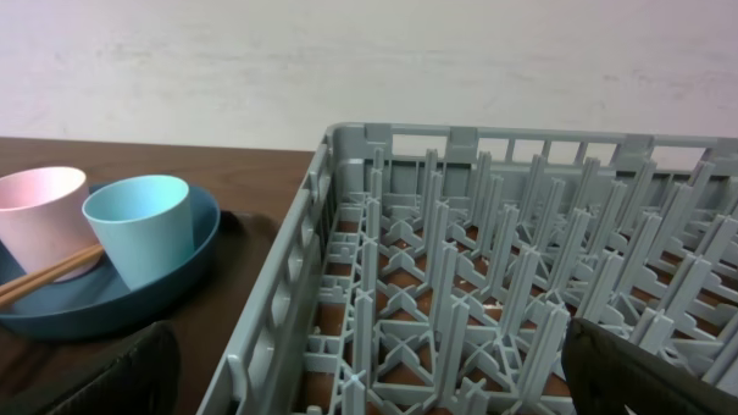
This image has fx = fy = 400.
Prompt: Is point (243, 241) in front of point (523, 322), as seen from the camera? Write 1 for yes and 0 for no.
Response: 0

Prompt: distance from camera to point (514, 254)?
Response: 398 millimeters.

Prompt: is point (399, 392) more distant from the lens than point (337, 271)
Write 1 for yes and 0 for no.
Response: 0

